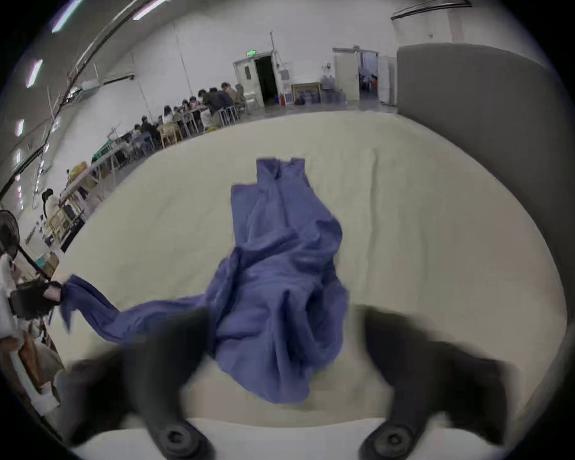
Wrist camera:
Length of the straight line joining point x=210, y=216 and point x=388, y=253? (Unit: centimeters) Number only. 32.9
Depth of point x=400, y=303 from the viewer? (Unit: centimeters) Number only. 17.2
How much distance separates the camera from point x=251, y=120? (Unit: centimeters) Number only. 413.1
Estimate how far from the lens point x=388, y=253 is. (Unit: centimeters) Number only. 22.3
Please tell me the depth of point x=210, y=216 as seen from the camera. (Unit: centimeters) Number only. 34.2
